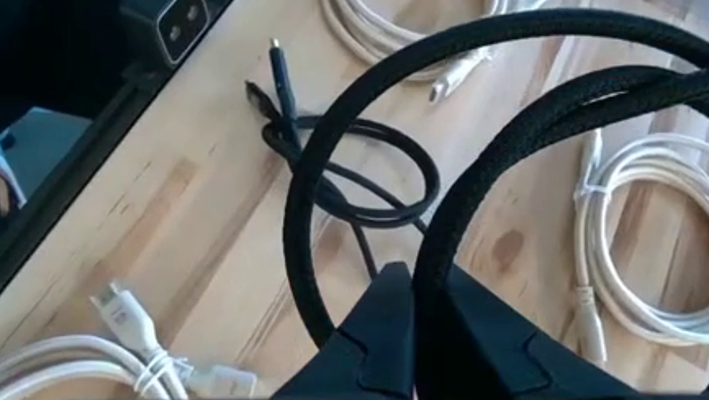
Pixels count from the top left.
The real-world distance between point (451, 284) and point (518, 95) is approximately 12.9 inches.
Measured from the camera, point (683, 43) is 4.2 inches away.
The Euclidean distance from point (205, 250) to point (290, 313) measures 2.5 inches.
Comparing point (290, 313) and point (518, 95), the smaller distance from the camera belongs to point (290, 313).
Point (451, 284) appears at a camera distance of 3.6 inches.
The estimated depth of point (567, 320) from the camera is 13.4 inches.
